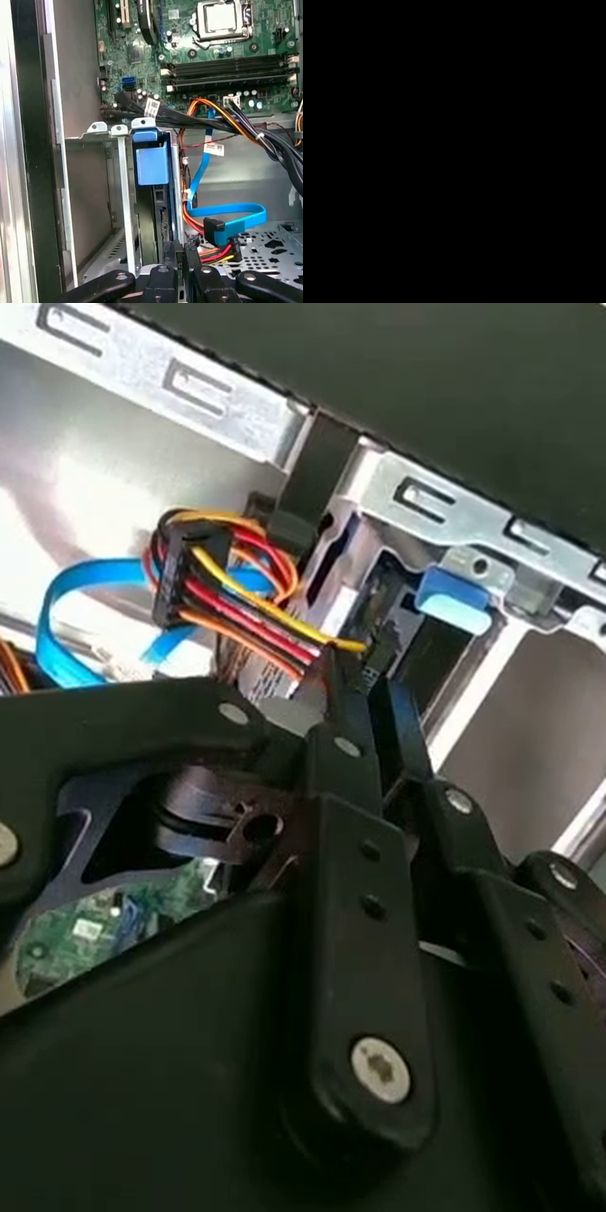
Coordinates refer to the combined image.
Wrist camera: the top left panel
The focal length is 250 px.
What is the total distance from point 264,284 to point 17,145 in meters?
0.36

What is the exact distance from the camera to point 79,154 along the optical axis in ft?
0.85

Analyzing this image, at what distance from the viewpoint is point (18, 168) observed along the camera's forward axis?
369 millimetres

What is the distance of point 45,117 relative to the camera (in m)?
0.17

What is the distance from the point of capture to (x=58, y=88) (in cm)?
17.6

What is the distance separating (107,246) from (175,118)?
0.15m

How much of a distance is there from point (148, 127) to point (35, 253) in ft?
0.39

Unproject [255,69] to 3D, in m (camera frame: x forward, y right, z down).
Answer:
(0.294, 0.124, -0.098)

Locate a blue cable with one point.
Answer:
(228, 208)

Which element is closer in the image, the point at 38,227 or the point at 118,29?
the point at 38,227

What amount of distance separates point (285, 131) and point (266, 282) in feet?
0.81

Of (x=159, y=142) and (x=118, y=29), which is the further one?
(x=118, y=29)

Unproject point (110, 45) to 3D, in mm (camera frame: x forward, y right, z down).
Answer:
(323, -52, -135)

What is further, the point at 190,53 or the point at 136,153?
the point at 190,53

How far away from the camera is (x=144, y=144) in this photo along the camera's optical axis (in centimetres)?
18.3

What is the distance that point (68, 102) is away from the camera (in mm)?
242

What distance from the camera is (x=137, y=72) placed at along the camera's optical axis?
1.045ft

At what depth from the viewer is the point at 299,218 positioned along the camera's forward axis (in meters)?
0.31
